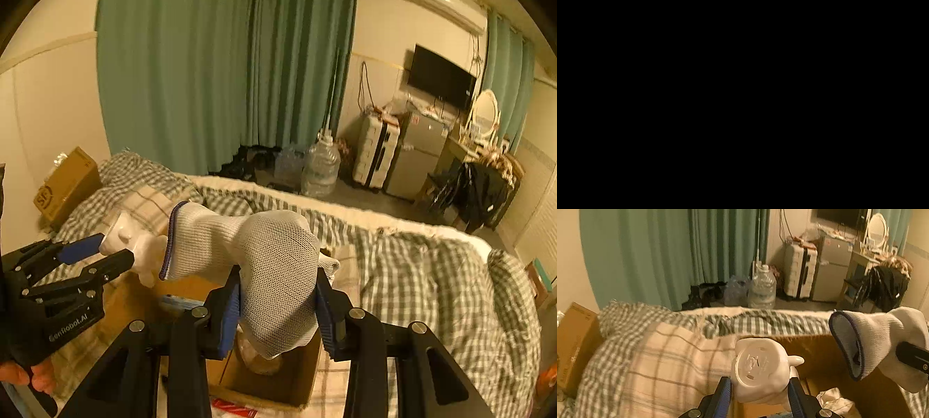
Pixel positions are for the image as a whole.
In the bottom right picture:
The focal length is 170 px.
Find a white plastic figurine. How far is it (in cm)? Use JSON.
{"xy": [758, 379], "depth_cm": 11.1}
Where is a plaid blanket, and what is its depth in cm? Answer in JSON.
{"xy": [669, 365], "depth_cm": 25.4}
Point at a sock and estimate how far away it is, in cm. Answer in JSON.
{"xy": [875, 349], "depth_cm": 10.9}
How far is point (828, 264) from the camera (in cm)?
163.2
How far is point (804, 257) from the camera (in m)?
1.544
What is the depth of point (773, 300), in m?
1.660
